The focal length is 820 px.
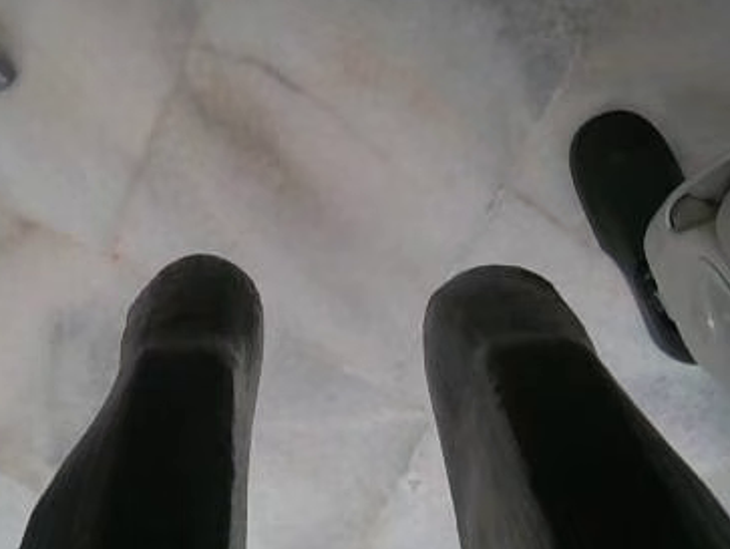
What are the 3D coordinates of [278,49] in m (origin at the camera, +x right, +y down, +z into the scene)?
(-0.066, -0.171, 0.615)

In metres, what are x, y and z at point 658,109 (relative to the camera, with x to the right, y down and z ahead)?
(0.202, -0.115, 0.588)

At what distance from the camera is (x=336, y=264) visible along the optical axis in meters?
0.637

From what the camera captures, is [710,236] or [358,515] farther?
[358,515]

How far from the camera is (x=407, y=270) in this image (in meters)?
0.630

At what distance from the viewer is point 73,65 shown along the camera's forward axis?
64.0 centimetres

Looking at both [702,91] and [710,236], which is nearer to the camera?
[710,236]

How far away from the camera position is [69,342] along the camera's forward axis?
68.3 cm

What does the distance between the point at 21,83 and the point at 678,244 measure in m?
0.535

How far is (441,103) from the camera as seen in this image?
0.607 metres

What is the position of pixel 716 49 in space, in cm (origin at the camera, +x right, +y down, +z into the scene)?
(23.8, -15.3, 57.7)

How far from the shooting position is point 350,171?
24.54 inches

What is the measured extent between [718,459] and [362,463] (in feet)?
0.860

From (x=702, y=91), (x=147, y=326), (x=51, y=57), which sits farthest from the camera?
(x=51, y=57)

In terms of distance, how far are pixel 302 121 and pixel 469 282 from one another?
0.526 metres

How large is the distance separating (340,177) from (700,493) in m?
0.553

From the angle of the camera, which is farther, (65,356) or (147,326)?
(65,356)

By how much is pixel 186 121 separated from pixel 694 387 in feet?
1.408

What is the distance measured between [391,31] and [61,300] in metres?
0.351

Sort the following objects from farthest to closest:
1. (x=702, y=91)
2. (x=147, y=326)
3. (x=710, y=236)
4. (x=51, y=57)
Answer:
(x=51, y=57), (x=702, y=91), (x=710, y=236), (x=147, y=326)

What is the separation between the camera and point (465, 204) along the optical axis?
0.616 meters

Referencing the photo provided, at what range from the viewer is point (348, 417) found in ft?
2.149

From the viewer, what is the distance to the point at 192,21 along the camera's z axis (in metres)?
0.621
